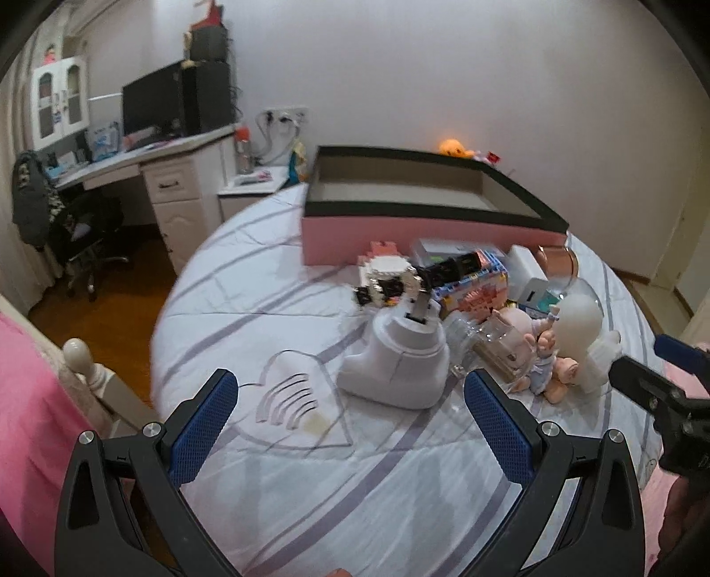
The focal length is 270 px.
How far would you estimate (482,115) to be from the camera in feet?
3.616

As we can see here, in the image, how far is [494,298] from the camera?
15.8cm

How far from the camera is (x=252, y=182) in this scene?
119.1cm

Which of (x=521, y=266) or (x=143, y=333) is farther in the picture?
(x=143, y=333)

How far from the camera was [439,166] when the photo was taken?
0.401 m

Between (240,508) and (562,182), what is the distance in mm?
1988

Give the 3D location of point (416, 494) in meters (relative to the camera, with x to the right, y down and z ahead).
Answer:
(0.032, 0.095, 0.100)

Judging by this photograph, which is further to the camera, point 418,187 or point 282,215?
point 418,187

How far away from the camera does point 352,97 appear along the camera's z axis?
1.131 metres

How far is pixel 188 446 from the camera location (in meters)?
0.063

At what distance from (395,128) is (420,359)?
142.4cm

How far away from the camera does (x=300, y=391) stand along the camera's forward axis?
5.62 inches

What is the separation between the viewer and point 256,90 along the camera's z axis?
3.621 ft

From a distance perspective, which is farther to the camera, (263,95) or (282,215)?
(263,95)

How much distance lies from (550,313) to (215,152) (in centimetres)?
133.1

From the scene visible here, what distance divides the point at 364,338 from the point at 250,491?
0.377 ft

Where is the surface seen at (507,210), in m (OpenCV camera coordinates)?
(0.230, -0.118, 0.334)

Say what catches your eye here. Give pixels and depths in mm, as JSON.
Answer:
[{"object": "white boot-shaped holder", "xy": [395, 360], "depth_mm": 124}, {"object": "brick model", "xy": [470, 283], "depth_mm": 154}, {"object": "white figurine", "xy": [577, 337], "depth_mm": 129}]
